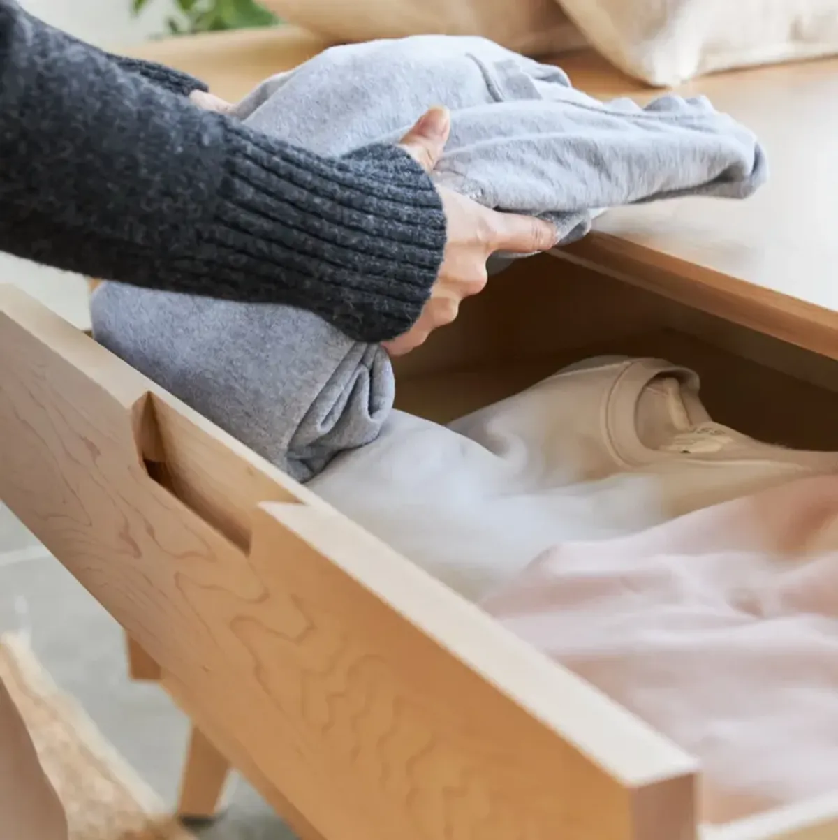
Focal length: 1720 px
<question>Which is more close to camera, pixel (x=587, y=588) or the tapered wooden leg seen at (x=202, y=778)? Return JSON.</question>
<answer>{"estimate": "pixel (x=587, y=588)"}</answer>
<question>How far away from the viewer does pixel (x=433, y=210) sit in centimeters? Round it. Return JSON.</question>
<answer>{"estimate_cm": 106}</answer>
<question>please estimate depth for pixel (x=89, y=704)
(in centimeters) Round it. Return JSON.</question>
<answer>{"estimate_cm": 187}</answer>
<question>Along the viewing direction, how far away is pixel (x=560, y=119) in centimeters? Round it. Return JSON.</question>
<answer>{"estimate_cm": 120}</answer>
